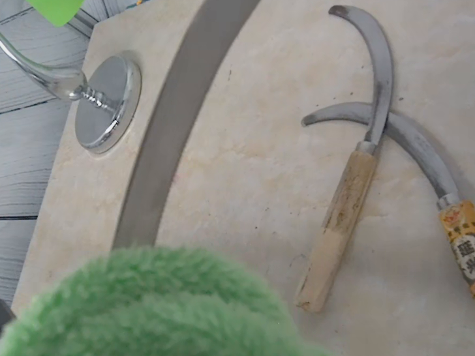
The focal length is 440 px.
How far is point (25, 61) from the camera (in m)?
0.580
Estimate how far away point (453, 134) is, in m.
0.320
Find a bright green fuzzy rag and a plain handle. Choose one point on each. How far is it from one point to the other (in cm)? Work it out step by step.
Bright green fuzzy rag: pixel (130, 352), depth ≈ 6.4 cm
Plain handle: pixel (361, 164), depth ≈ 34.6 cm
Difference across the image ≈ 15.7 cm
Depth difference = 34.6 − 6.4 = 28.2 cm
Total distance = √(difference across the image² + depth difference²) = √(15.7² + 28.2²) = 32.3 cm
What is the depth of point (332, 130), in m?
0.393
